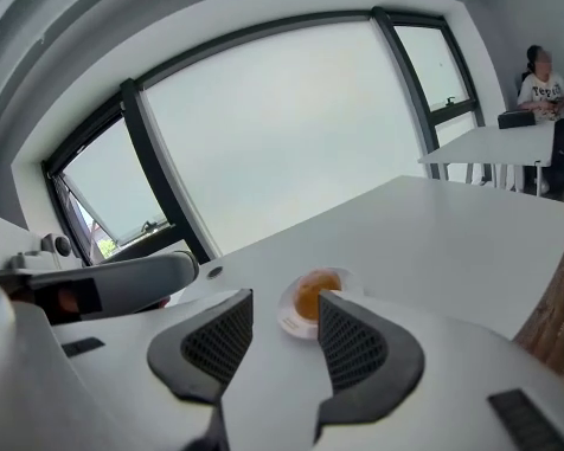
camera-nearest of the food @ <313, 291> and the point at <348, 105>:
The food @ <313, 291>
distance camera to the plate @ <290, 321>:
287 millimetres
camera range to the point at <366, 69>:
811 millimetres
